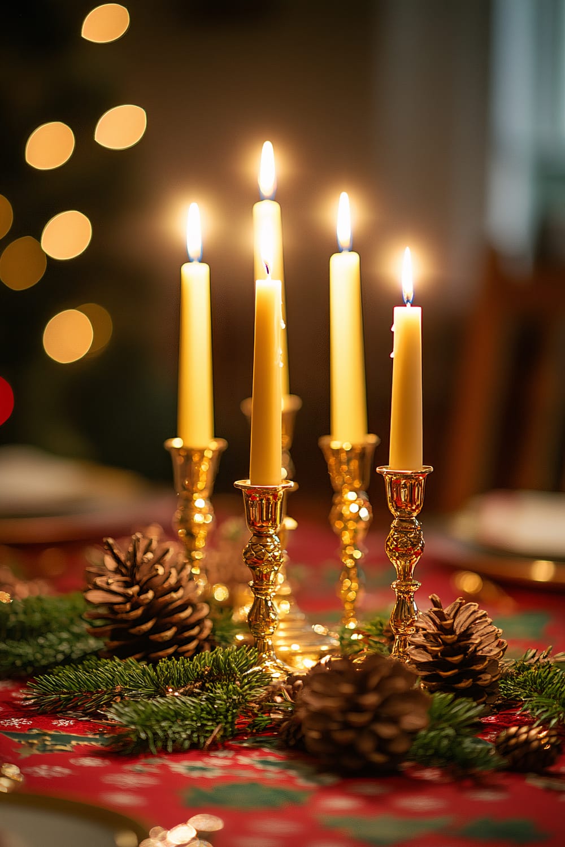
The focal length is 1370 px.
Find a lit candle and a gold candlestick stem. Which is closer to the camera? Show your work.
Lit candle: at (270, 241), depth ≈ 76.5 cm
Gold candlestick stem: at (264, 566), depth ≈ 67.3 cm
Depths: 67.3 < 76.5
Closer: gold candlestick stem
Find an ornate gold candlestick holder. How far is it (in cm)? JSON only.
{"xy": [286, 605], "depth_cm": 76.5}
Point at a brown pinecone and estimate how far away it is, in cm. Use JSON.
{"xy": [359, 713], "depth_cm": 58.5}
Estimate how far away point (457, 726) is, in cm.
60.7
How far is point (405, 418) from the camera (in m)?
0.669
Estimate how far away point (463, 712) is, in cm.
61.0
